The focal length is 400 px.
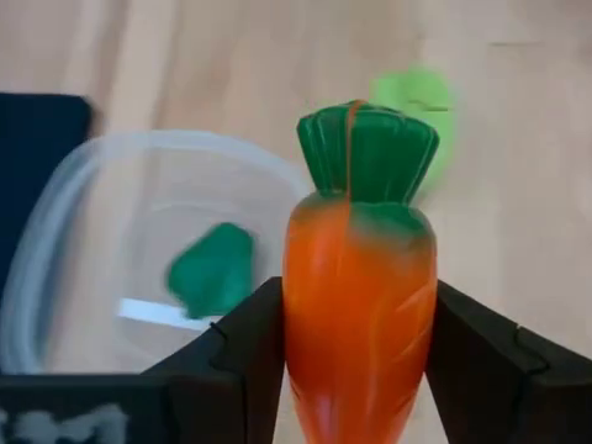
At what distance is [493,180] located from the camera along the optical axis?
0.793ft

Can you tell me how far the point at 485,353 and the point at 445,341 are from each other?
1.5 cm

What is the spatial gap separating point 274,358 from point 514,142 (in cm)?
23.1

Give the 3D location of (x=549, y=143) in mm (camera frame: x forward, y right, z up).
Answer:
(241, 158, 49)

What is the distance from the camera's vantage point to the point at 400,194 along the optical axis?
84 mm

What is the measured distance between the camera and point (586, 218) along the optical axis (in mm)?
227

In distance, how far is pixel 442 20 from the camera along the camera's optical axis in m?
0.274

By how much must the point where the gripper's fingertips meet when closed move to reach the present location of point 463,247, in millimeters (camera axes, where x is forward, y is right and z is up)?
(127, 86, 3)

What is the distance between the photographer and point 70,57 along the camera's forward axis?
321 mm

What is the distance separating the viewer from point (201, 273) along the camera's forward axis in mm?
212

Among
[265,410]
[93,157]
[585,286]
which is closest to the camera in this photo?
[265,410]

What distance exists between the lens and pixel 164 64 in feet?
0.997

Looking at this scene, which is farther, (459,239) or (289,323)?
(459,239)

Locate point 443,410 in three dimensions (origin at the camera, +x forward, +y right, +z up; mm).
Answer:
(84, 32, -40)

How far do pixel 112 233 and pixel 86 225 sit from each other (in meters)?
0.022

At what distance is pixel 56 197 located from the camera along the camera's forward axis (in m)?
0.282

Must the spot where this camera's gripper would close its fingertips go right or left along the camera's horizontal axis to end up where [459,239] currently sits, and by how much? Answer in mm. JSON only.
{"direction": "right", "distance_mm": 84}

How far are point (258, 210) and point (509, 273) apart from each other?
15.8 cm

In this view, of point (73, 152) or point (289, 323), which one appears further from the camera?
point (73, 152)

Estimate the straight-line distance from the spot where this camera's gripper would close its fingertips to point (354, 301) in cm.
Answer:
3.4

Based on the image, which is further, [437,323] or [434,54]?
[434,54]

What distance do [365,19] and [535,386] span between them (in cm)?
28.7

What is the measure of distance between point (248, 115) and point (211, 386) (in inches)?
9.96

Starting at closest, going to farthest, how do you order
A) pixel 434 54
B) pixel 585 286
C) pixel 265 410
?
pixel 265 410
pixel 585 286
pixel 434 54

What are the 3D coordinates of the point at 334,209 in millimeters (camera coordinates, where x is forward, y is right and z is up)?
(81, 8, 3)

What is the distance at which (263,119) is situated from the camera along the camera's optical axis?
0.914ft

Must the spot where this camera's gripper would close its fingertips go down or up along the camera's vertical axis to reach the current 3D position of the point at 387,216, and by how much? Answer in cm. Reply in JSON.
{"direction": "up", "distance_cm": 2.0}
